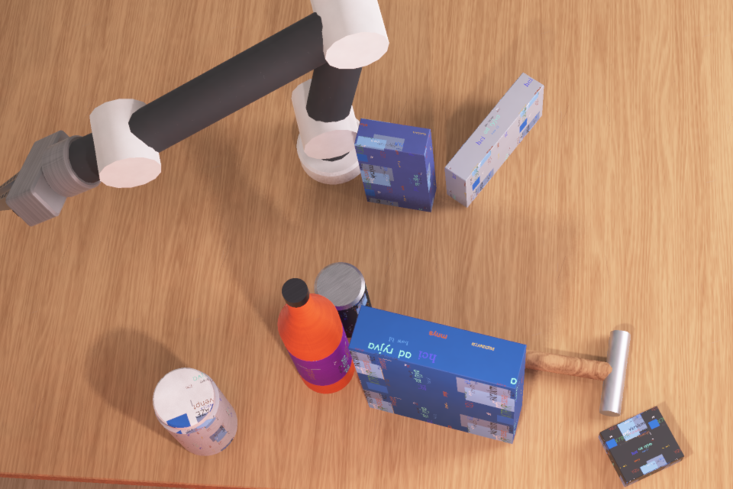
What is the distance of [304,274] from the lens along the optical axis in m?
1.780

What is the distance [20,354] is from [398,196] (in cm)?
56.9

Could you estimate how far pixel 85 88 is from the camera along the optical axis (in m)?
1.927

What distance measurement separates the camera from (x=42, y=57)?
1.955 m

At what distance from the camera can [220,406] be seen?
159.6cm

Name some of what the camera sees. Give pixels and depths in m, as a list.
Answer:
- bottle (314,338): 1.526 m
- can (343,292): 1.634 m

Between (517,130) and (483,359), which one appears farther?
(517,130)

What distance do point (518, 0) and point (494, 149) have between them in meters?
0.300

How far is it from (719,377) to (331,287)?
0.521 metres

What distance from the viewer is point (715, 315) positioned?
5.585ft

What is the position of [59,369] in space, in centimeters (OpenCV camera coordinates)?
(-42.3, 17.2, 176.1)

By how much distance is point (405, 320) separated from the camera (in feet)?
4.792

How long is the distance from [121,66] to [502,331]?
2.323 feet

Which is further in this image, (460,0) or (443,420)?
(460,0)

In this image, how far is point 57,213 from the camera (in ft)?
5.406

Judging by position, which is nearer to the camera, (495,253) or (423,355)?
(423,355)

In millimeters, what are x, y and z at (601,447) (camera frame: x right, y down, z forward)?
(303, 262, 1651)

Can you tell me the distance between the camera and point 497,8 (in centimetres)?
191.2
